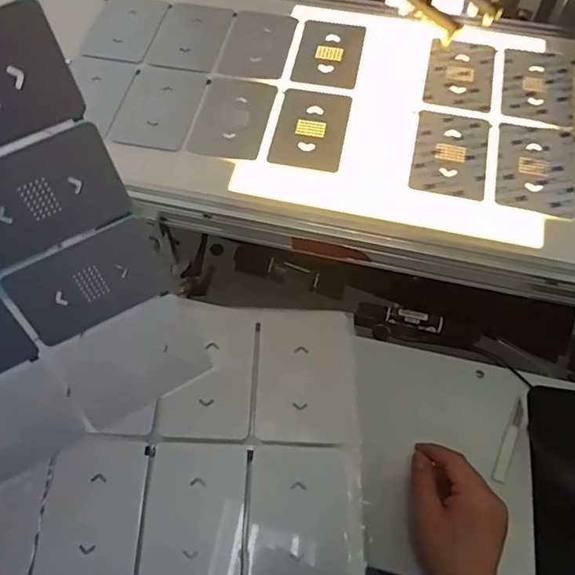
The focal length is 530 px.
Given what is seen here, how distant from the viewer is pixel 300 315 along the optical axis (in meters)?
0.506

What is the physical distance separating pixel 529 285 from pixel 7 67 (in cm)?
45.4

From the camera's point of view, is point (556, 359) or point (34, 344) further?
point (556, 359)

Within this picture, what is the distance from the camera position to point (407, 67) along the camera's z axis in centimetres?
60.2

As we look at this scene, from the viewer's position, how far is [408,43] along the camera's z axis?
0.615m

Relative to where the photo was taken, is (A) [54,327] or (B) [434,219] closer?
(A) [54,327]

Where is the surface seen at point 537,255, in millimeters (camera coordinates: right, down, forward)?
(229, -29, 490)

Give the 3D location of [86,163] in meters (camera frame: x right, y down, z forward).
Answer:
(-0.144, -0.089, 0.377)

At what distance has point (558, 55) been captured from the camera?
0.619 meters

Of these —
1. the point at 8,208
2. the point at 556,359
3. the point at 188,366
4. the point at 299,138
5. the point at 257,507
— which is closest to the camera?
the point at 8,208

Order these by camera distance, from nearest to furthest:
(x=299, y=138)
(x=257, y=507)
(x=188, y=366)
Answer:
(x=257, y=507) → (x=188, y=366) → (x=299, y=138)

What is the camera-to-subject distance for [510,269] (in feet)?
1.638

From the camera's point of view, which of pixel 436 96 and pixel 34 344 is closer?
pixel 34 344

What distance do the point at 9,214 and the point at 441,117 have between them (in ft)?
1.407

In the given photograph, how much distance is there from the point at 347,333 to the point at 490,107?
296 mm

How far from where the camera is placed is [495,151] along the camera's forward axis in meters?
0.542

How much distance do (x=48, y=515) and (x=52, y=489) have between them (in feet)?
0.065

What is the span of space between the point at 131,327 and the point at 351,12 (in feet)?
1.527

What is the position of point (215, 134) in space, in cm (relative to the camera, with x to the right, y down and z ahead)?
(-7.6, -16.0, 55.8)

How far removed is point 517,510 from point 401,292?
260mm

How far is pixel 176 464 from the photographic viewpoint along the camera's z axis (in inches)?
17.14

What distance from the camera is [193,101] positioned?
22.83 inches

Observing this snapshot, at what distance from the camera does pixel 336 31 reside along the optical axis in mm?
635
